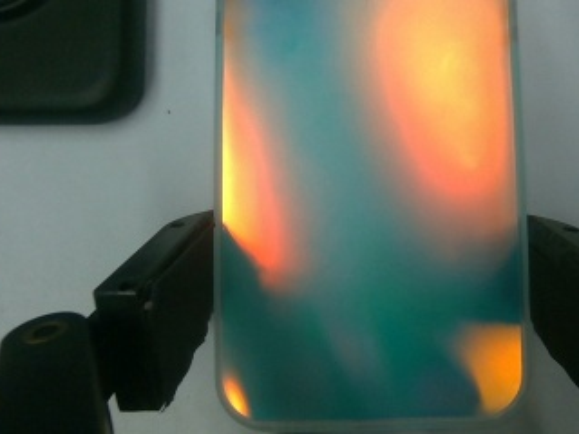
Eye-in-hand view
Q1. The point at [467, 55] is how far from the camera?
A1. 3.2 inches

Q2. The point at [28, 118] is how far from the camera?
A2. 4.1 inches

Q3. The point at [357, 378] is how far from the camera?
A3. 3.2 inches

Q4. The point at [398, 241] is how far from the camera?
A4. 3.2 inches

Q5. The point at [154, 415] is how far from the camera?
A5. 3.7 inches

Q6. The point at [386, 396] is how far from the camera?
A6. 3.2 inches

